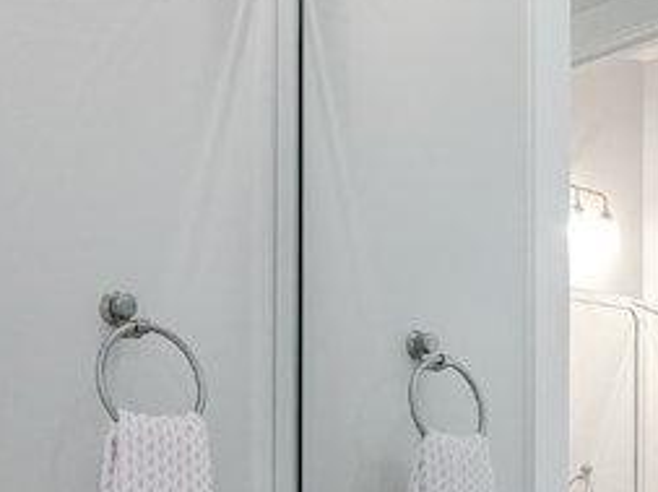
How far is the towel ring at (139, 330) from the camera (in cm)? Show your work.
Endpoints: (113, 292), (113, 420)
Actual size ≈ 16.4 cm
Size in the image = 420 - 292 = 128 px
Focal length ≈ 1410 px
Distance from the camera = focal length * actual size / size in the image = 1410 * 16.4 / 128 = 180.7 cm
